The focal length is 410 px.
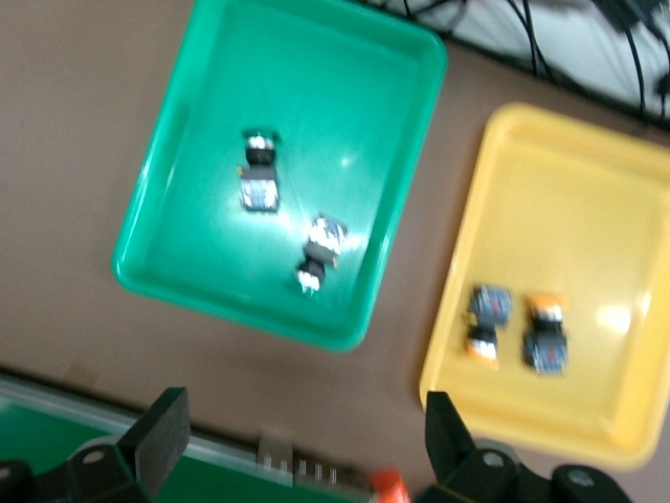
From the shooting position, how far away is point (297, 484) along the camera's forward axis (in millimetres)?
349

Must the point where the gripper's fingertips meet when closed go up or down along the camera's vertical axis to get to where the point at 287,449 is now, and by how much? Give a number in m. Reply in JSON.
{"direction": "down", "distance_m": 0.133}

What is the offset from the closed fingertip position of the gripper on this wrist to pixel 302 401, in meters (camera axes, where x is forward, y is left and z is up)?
(0.255, 0.026, -0.094)

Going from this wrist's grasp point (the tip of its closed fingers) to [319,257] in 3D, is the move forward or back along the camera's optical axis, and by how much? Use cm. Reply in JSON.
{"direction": "forward", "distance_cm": 22.7}

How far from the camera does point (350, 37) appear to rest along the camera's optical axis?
422 mm

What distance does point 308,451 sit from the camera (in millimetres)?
420

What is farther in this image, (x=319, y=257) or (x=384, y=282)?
(x=384, y=282)

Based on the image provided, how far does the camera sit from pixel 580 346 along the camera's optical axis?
446 millimetres

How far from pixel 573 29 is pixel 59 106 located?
1.795 feet

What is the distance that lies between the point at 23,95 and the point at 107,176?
0.365 ft

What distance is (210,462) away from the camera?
342 millimetres

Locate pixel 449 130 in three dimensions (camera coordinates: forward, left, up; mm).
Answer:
(433, -120, 132)

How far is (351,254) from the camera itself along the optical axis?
421 mm

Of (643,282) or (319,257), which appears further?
(643,282)

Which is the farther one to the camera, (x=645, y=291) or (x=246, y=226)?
(x=645, y=291)

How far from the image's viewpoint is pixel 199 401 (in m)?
0.41

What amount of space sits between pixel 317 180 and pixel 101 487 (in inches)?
13.87

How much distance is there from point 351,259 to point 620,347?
32.0 centimetres

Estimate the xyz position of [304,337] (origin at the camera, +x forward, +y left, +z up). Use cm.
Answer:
(40.1, 3.3, -8.4)

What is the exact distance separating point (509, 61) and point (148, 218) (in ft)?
1.37

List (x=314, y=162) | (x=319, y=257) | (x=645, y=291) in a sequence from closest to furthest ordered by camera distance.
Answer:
(x=319, y=257)
(x=314, y=162)
(x=645, y=291)

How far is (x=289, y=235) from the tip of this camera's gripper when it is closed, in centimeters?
26.8

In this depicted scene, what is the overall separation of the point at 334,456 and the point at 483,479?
36.4 centimetres

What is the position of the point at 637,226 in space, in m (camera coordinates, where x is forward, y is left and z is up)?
(0.451, -0.337, 0.030)

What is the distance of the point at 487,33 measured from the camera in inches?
17.24

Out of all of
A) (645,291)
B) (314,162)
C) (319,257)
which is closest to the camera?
(319,257)

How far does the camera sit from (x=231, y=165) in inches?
16.23
